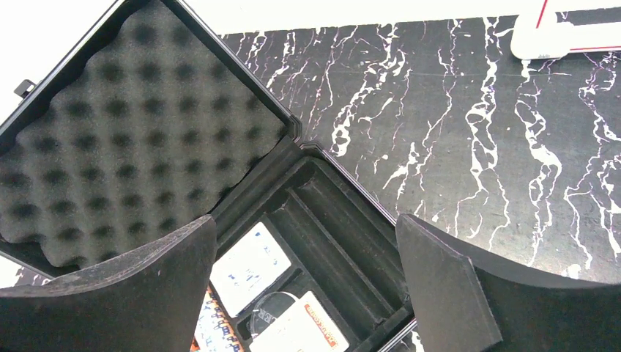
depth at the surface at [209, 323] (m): 0.350
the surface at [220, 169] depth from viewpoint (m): 0.372
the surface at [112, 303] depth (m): 0.070
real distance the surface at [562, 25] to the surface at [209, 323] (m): 0.482
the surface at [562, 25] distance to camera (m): 0.315
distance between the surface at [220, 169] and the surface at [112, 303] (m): 0.311
